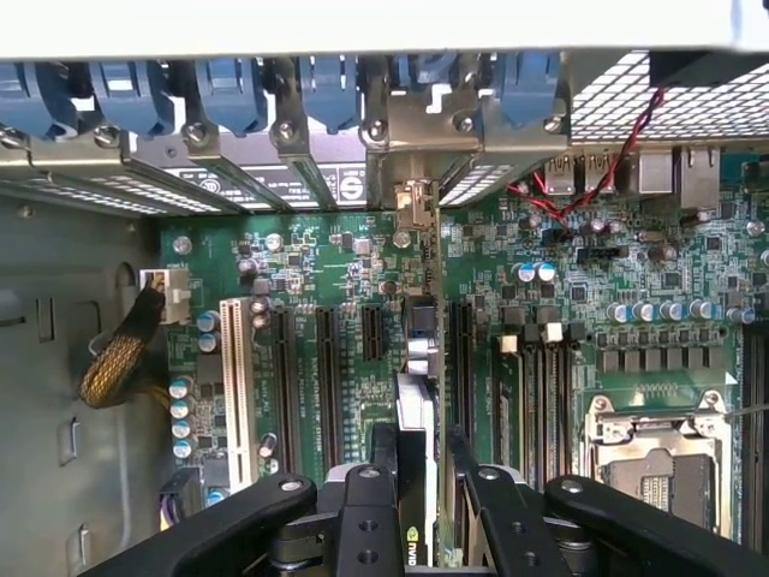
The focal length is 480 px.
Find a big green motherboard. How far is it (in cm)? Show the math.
Position in the image: (591, 345)
Opposite edges: (170, 348), (743, 348)
Span in pixels = 743 − 170 = 573 px
Actual span ≈ 27.1 cm
Depth = focal length × actual span ÷ span in pixels = 480 × 27.1 ÷ 573 = 22.7 cm
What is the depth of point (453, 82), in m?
0.105
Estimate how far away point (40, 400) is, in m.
0.146
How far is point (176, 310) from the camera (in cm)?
20.0
